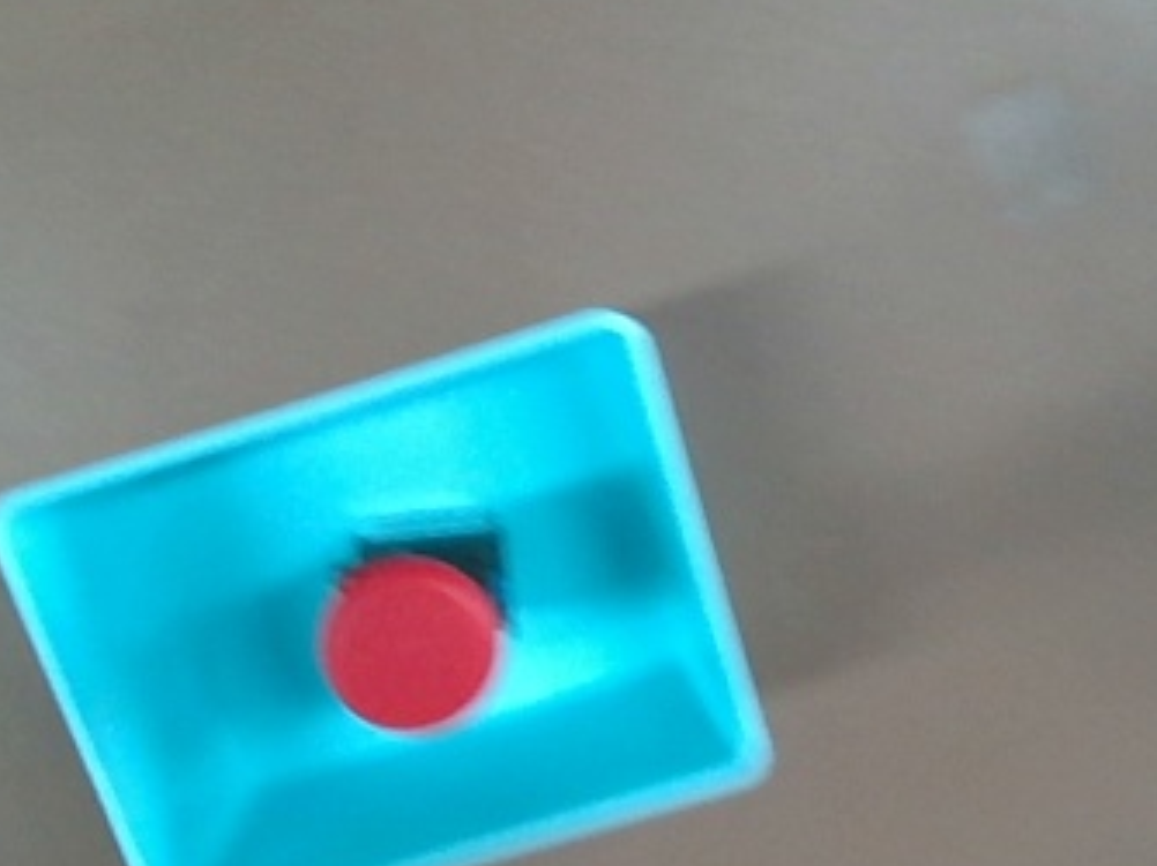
Query: How much is the width of the red button?
Result: 3.5 centimeters
Query: The red button — depth?
Result: 28.1 centimeters
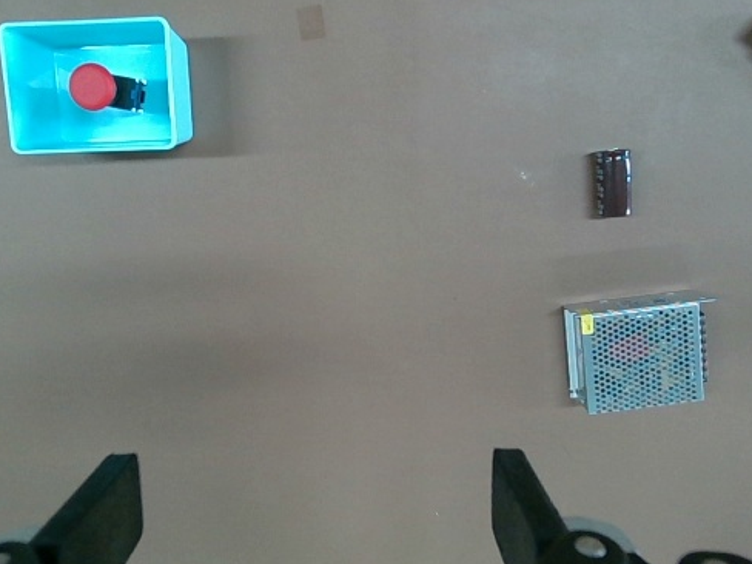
Query: The red button — depth?
Result: 48.7 centimeters
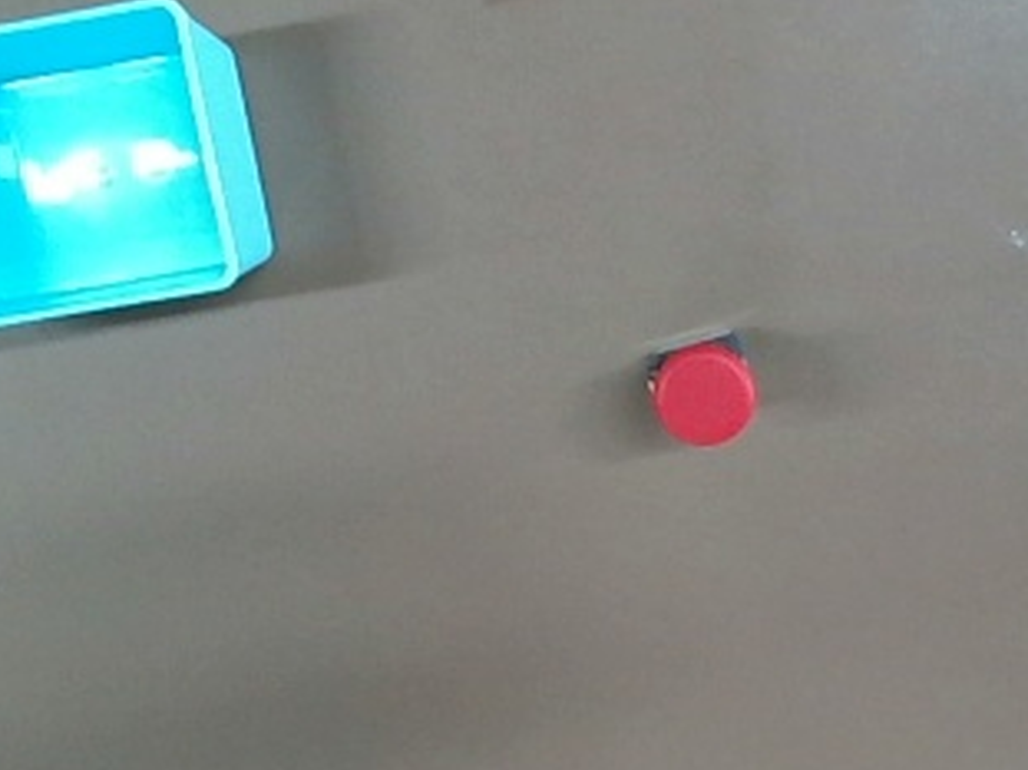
Query: The red button — depth?
Result: 48.8 centimeters
